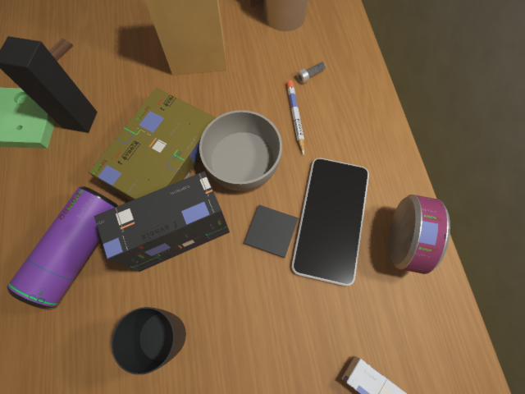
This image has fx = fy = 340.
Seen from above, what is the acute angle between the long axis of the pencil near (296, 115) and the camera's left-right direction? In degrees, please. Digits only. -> 82
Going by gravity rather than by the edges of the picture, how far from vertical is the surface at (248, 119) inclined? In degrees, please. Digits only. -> 5
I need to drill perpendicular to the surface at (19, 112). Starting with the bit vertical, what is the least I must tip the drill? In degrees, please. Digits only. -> 0
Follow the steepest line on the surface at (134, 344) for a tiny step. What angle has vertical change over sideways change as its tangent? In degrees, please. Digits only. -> 85
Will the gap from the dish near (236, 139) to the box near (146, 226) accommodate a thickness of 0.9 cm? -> Yes
